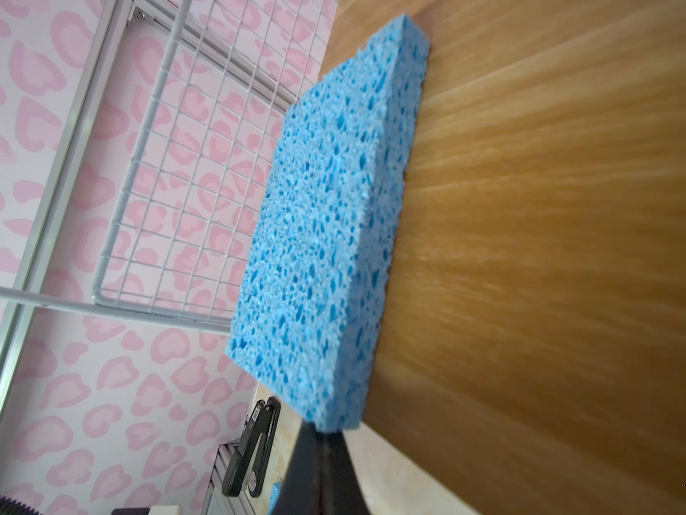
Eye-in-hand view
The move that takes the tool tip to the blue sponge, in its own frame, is 0.2 cm right, 5.4 cm up and 2.4 cm forward.
